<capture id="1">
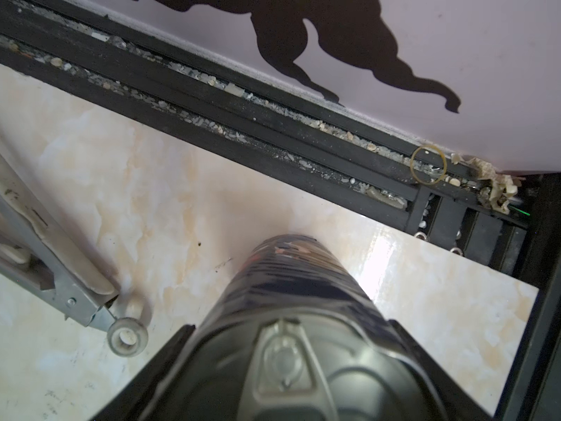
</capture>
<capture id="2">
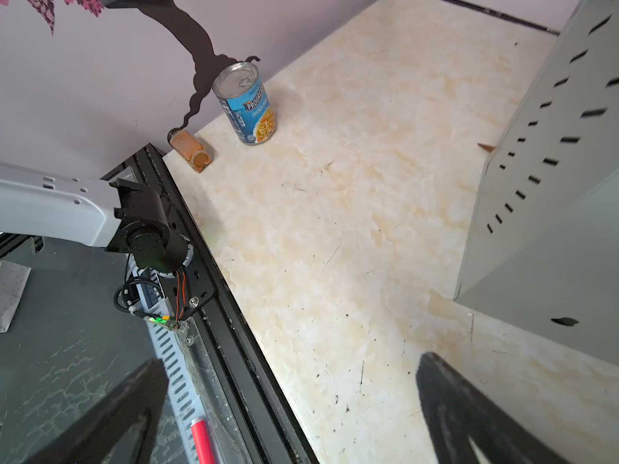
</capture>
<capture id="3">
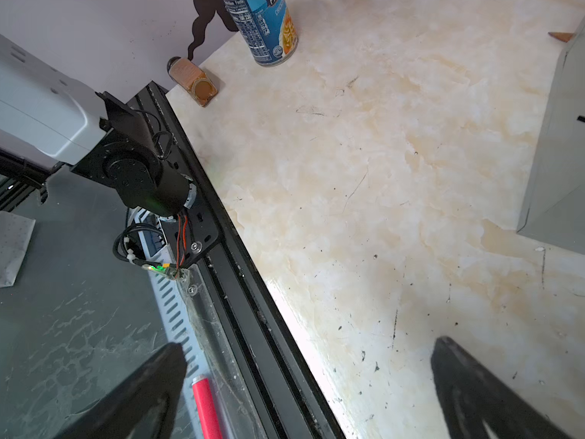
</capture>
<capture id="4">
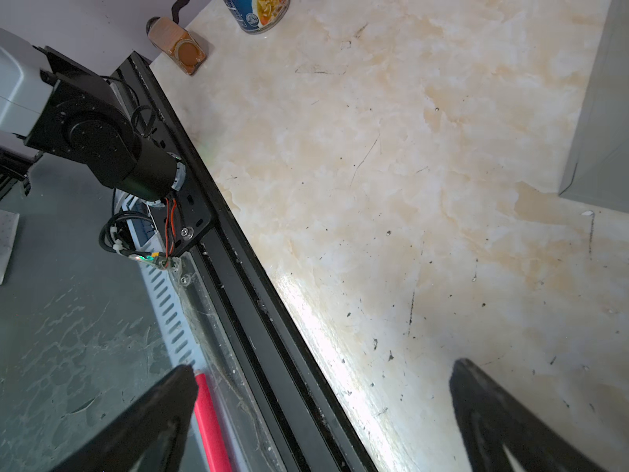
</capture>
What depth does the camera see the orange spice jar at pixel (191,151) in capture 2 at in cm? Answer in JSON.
{"value_cm": 48.0}
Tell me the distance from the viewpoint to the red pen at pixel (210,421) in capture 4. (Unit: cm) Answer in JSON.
{"value_cm": 24.5}
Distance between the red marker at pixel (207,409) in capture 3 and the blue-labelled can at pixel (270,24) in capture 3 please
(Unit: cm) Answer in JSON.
{"value_cm": 46.4}
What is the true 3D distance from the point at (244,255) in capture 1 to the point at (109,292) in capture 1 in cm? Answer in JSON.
{"value_cm": 8.4}
